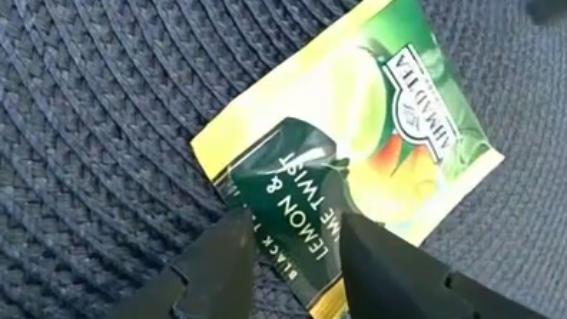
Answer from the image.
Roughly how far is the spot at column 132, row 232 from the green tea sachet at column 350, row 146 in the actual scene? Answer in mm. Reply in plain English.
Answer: Best guess: 55 mm.
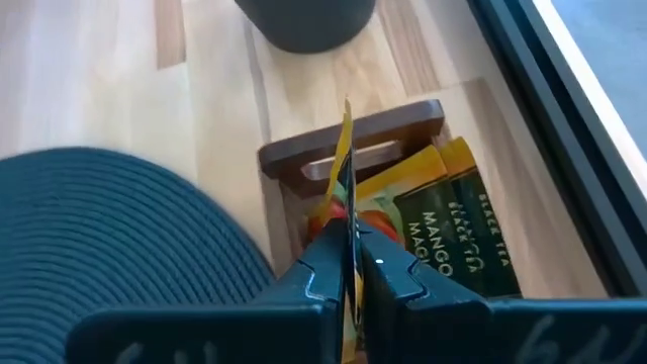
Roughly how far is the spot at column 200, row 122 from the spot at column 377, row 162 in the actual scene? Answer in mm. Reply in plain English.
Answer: Best guess: 130 mm.
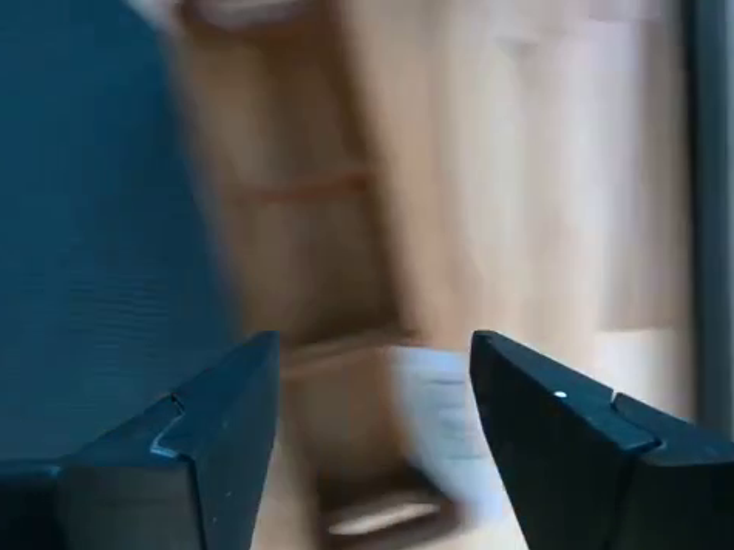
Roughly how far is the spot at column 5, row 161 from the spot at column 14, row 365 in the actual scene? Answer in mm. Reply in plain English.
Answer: Best guess: 101 mm.
